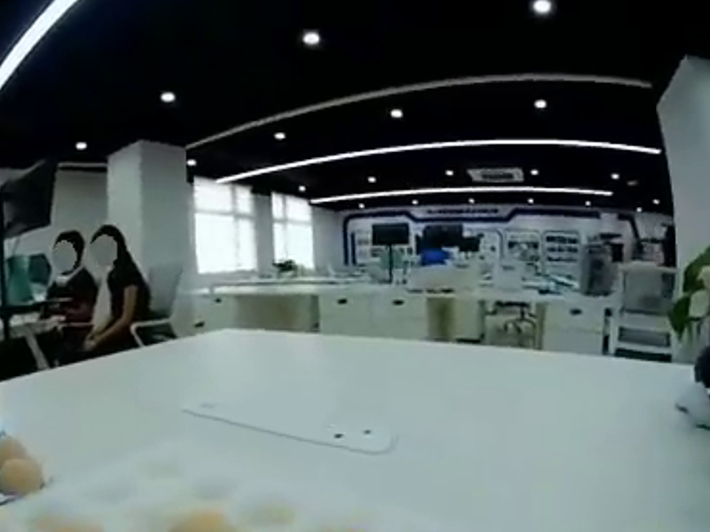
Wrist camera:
which farther the white tray seen at (104,500) vs the spot at pixel (421,490) = spot at pixel (421,490)
the spot at pixel (116,206) or the spot at pixel (104,360) farther away = spot at pixel (116,206)
the spot at pixel (545,221) minus the spot at pixel (605,348) depth (centimeters) = 408.4
depth at the spot at pixel (81,438) (centimeters) = 35.6
the spot at pixel (238,350) observed depth (centimeters) = 87.9
Euclidean the white tray seen at (104,500)–the spot at pixel (545,221) (centimeters) = 696.5
